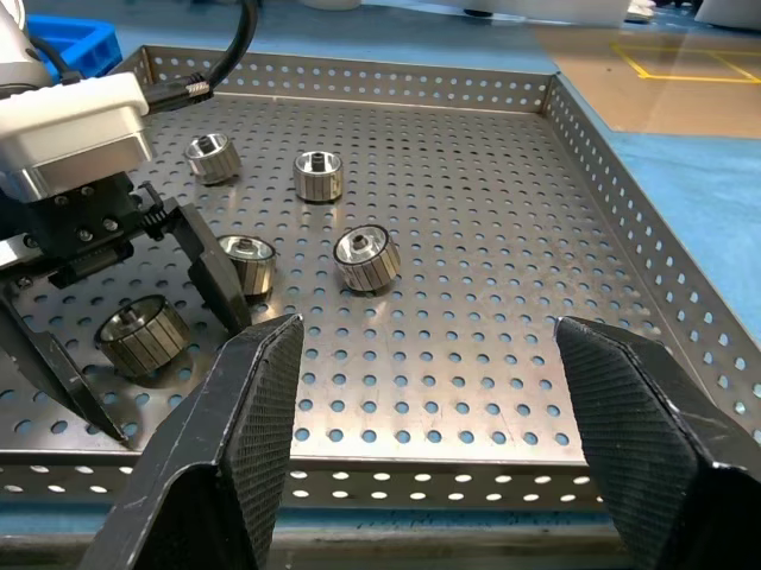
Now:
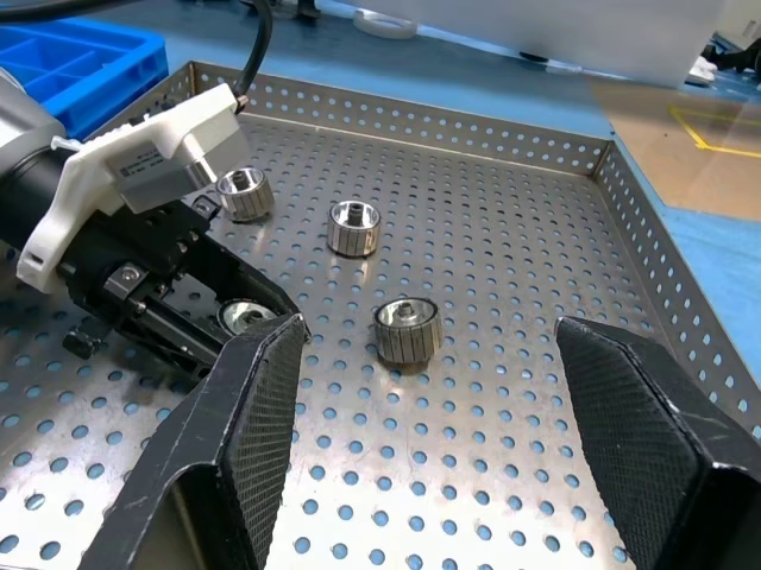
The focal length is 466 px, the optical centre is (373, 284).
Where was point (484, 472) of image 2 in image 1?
[460, 363]
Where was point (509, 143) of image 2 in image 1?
[459, 89]
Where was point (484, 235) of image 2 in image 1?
[443, 173]
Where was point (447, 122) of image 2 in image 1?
[398, 77]
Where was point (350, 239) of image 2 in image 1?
[315, 185]
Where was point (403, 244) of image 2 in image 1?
[367, 187]
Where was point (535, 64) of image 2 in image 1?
[480, 19]
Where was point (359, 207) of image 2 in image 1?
[321, 155]
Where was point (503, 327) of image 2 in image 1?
[467, 246]
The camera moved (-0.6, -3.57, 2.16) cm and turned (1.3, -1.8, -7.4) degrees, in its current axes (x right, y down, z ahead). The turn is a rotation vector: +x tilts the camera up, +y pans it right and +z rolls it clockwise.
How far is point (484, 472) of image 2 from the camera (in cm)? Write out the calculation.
In image 1: (460, 363)
Lens distortion: small
Corrected for the turn = (460, 363) rotated by (-1.3, 1.8, 7.4) degrees = (464, 386)
Parallax in y = 386 - 472 = -86 px
Pixels from centre = 386 - 284 = 102 px
Depth = (focal length * move down - pixels from centre * move ahead) / parallax = (466 * (-3.57) - 102 * 2.16) / (-86) = (-1663.62 - 220.32) / (-86) = -1883.94 / (-86) = 21.9 cm
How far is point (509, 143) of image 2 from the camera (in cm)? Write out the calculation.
In image 1: (459, 89)
Lens distortion: small
Corrected for the turn = (459, 89) rotated by (-1.3, 1.8, 7.4) degrees = (497, 114)
Parallax in y = 114 - 143 = -29 px
Pixels from centre = 114 - 284 = -170 px
Depth = (focal length * move down - pixels from centre * move ahead) / parallax = (466 * (-3.57) - (-170) * 2.16) / (-29) = (-1663.62 - (-367.2)) / (-29) = -1296.42 / (-29) = 44.7 cm
